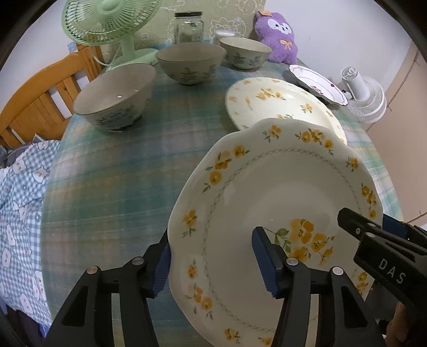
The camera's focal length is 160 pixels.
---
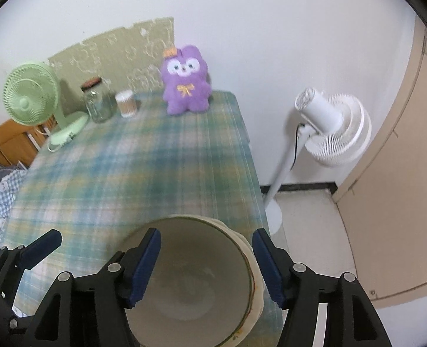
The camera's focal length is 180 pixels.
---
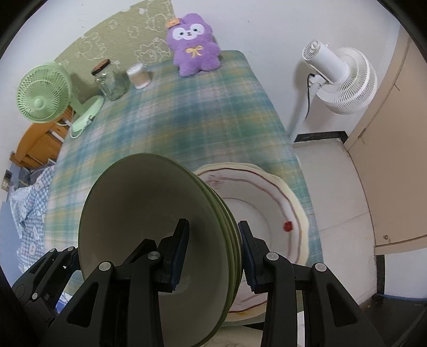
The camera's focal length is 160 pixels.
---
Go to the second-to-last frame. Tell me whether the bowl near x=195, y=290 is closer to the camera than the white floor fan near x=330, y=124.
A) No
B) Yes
B
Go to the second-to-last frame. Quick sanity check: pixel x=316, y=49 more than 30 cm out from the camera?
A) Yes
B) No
A
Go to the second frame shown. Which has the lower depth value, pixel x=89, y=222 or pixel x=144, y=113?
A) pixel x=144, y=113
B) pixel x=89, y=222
B
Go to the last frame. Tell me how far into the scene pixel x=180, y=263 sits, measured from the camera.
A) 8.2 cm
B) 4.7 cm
A
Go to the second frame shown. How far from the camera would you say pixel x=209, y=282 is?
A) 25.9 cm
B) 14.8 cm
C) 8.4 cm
B
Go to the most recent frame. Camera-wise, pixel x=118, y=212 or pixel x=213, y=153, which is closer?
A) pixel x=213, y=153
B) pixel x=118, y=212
B
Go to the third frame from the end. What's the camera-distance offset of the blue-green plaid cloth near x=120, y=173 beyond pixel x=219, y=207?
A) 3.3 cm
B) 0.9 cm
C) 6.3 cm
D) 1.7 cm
C
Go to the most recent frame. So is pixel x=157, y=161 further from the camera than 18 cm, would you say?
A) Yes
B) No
B
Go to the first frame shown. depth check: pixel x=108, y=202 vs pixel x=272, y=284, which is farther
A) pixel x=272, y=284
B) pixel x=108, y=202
B
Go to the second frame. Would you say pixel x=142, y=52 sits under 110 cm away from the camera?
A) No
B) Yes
B
